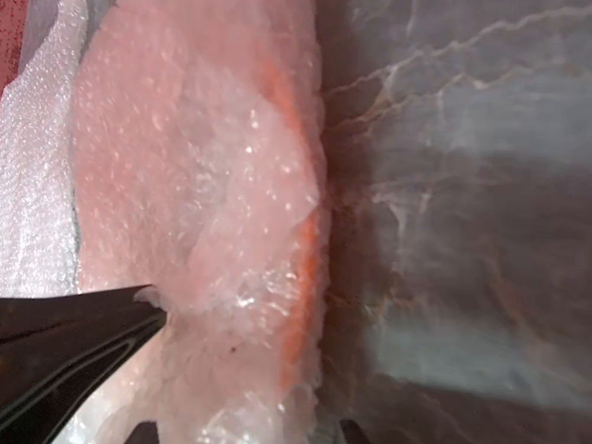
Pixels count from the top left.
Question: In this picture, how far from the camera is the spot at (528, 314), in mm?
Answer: Around 83 millimeters.

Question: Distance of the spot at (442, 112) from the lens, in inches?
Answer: Roughly 3.8 inches from the viewpoint.

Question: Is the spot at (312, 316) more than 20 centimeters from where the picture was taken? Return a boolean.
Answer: False

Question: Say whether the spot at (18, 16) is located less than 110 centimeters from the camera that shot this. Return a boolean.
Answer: True

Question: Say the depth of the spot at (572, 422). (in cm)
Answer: The camera is 7.8 centimeters from the spot at (572, 422).

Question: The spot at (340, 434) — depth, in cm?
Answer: Roughly 9.1 centimeters.

